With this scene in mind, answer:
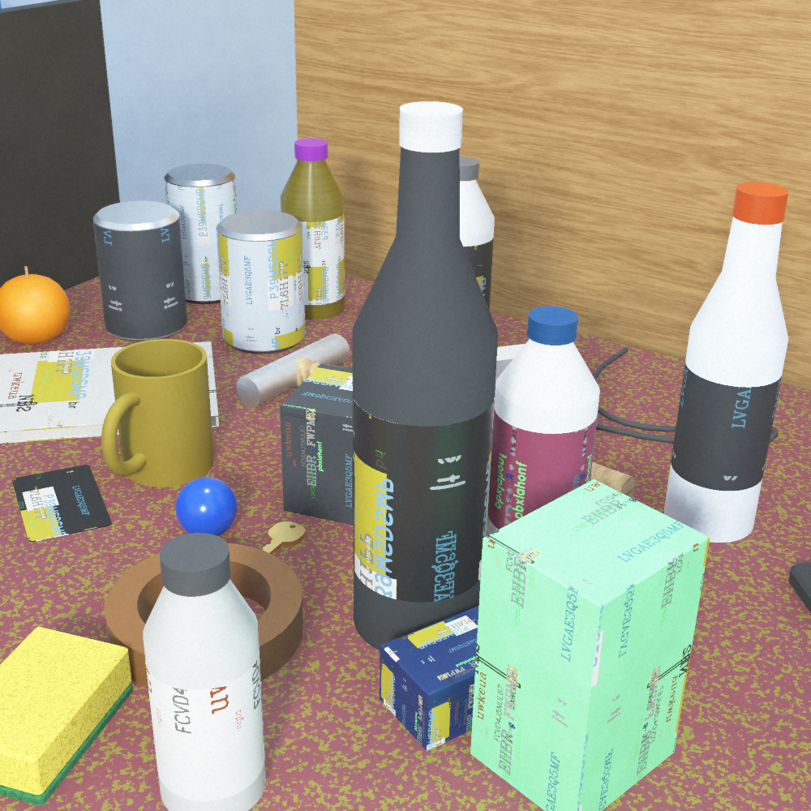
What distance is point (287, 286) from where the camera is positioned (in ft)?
3.236

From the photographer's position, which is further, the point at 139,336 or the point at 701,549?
the point at 139,336

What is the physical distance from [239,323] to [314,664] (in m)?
0.423

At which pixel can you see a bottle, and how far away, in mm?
(422, 401), 574 mm

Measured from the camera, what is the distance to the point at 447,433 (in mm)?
585

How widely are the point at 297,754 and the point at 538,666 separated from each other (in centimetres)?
14.3

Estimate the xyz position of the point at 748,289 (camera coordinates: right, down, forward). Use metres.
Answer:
(0.207, -0.070, 0.691)

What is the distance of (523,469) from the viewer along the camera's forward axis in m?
0.709

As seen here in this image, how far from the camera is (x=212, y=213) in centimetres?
106.6

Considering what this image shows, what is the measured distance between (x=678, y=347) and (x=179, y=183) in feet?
1.824

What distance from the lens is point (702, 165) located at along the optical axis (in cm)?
115.2

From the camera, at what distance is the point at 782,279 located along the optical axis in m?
1.153

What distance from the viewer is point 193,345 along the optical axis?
819 millimetres

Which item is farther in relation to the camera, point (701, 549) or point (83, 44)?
point (83, 44)

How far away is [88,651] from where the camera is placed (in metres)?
0.603

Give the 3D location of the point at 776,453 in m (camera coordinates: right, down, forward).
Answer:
(0.280, 0.036, 0.867)

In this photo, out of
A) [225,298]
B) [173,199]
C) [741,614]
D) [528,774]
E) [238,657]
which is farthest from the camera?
[173,199]

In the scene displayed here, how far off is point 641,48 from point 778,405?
16.29 inches
